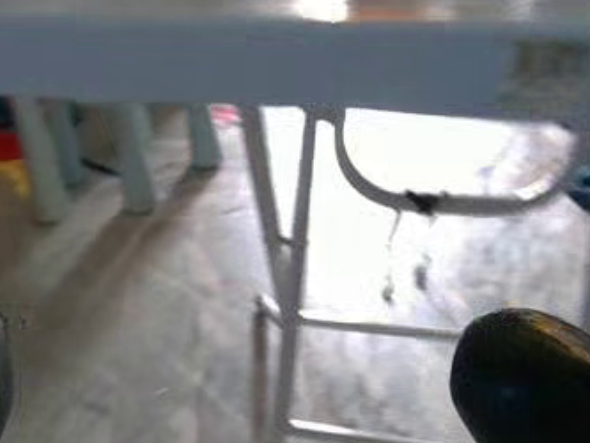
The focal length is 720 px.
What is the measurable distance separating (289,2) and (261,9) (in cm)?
1.5

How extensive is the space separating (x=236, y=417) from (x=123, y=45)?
0.825 meters

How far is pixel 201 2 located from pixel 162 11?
2.1cm

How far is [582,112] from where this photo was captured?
0.318m

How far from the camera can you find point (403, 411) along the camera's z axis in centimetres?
108.7

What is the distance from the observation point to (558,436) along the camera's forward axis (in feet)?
0.274

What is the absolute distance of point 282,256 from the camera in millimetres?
917

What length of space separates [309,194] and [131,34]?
483 mm

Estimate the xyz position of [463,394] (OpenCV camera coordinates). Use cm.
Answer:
(2.3, 2.4, 10.4)

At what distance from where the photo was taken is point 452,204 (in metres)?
0.817

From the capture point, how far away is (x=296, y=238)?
32.91 inches

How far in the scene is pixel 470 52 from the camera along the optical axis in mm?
316

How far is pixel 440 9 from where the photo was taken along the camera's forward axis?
1.086ft

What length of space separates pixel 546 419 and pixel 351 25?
0.260 meters

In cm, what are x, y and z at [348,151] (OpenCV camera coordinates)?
(5.7, -7.7, 84.5)

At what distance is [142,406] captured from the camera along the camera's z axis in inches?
43.20

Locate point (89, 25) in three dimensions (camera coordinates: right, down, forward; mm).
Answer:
(-98, -93, 345)
